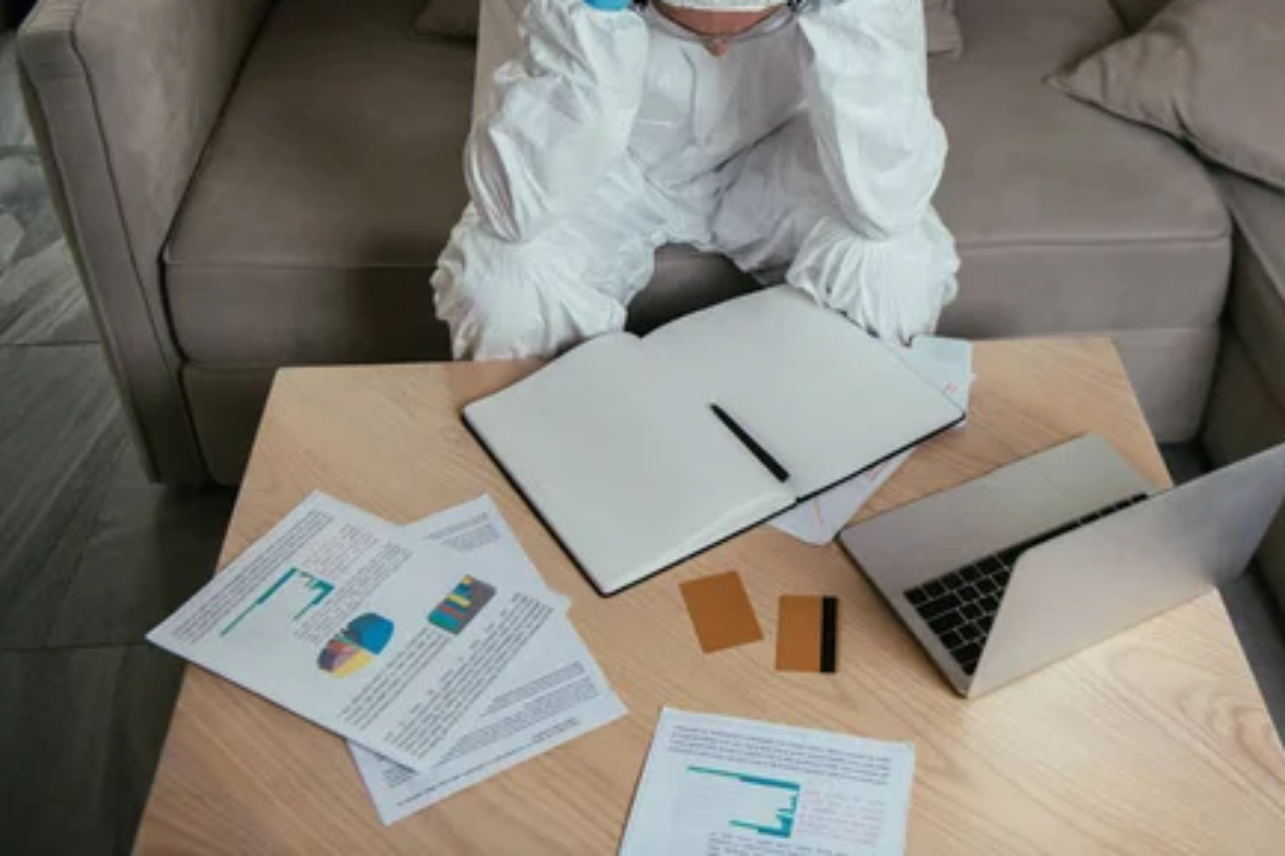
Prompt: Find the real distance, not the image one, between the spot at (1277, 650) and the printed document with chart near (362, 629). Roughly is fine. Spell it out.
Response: Three feet.

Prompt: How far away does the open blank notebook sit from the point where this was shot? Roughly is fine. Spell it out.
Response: Six feet.

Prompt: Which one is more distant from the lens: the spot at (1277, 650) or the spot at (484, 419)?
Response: The spot at (1277, 650).

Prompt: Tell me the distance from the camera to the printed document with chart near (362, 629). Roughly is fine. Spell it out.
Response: Five feet.

